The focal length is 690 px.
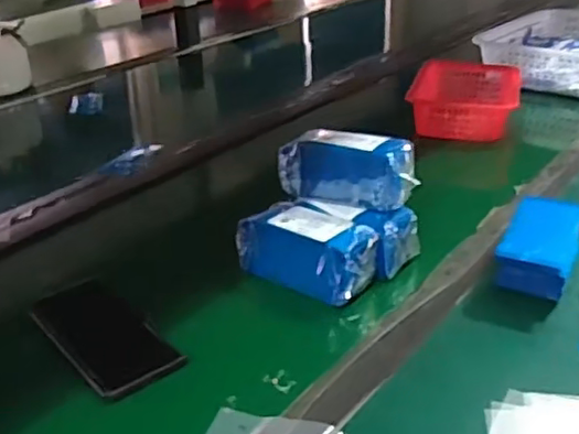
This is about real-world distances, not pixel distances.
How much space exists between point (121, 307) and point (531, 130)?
0.823 metres

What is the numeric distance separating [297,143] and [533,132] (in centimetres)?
61.5

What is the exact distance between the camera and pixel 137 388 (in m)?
0.538

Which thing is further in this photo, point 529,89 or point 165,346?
point 529,89

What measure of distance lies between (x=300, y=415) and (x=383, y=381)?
74mm

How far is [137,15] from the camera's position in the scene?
1.890 metres

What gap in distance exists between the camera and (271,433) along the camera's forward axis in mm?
500

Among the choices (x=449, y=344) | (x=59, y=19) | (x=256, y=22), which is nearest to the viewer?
(x=449, y=344)

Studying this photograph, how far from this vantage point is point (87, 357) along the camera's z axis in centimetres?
56.1

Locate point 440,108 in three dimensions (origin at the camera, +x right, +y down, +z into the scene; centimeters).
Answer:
(21.6, -15.6, 99.1)

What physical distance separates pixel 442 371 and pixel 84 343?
296 mm

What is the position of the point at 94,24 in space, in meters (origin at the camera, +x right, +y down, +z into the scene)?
(-0.512, -0.504, 1.783)

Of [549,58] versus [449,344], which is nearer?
[449,344]

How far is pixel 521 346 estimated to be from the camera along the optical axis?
1.931ft

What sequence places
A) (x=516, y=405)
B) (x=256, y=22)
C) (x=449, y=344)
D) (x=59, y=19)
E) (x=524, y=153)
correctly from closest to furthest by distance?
(x=516, y=405) → (x=449, y=344) → (x=524, y=153) → (x=59, y=19) → (x=256, y=22)

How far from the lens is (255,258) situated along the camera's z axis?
690 millimetres

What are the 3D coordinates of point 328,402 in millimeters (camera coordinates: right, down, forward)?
(29, 141, 522)

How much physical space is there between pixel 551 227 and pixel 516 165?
0.431 meters

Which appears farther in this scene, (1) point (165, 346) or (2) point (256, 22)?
(2) point (256, 22)

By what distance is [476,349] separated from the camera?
583mm

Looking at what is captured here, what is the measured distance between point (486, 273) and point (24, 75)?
0.946m

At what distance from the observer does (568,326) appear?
0.605 meters

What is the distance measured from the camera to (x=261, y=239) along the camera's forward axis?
2.224 ft
